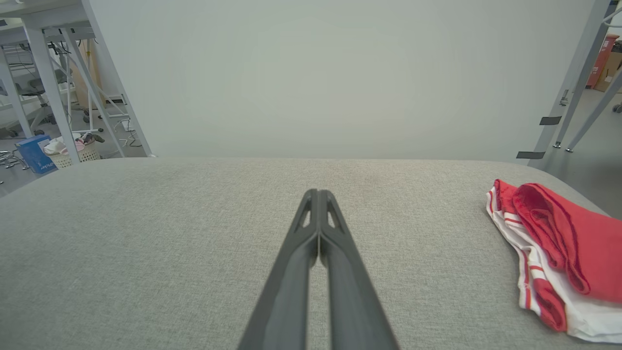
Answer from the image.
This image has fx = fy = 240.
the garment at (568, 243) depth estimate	215 mm.
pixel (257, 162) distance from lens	485 mm.
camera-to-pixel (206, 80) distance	677 mm.
